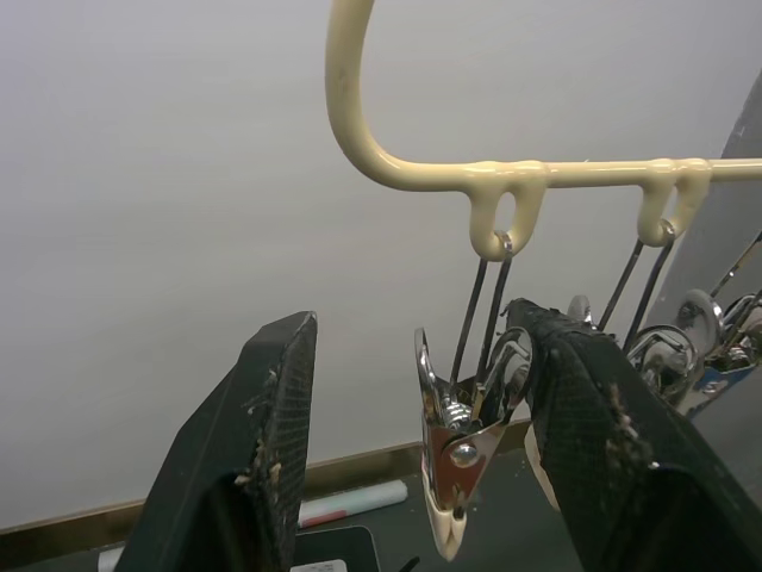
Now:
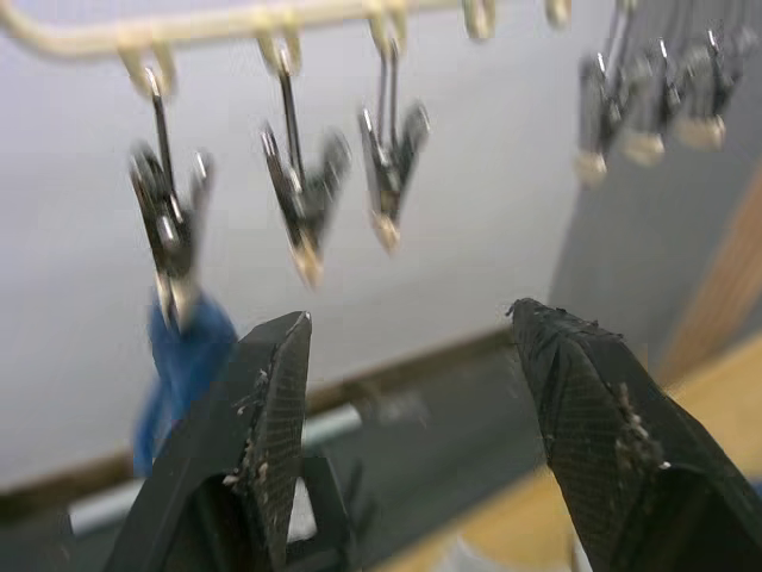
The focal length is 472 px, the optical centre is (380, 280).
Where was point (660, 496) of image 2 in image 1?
on the gripper
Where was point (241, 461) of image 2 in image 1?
on the gripper
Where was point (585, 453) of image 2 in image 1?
on the gripper
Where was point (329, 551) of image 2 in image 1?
out of view
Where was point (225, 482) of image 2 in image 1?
on the gripper
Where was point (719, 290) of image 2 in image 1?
out of view
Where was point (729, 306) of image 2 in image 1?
out of view
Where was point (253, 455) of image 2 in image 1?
on the gripper
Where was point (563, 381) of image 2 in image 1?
on the gripper
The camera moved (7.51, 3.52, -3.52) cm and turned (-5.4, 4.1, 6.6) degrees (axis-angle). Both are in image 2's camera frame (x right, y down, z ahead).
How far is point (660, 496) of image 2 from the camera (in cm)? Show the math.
Match in image 1: it moves with the camera, so can't triangulate
Depth ≈ 6.0 cm
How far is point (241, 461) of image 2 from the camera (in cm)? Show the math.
Match in image 1: it moves with the camera, so can't triangulate
Depth ≈ 6.0 cm
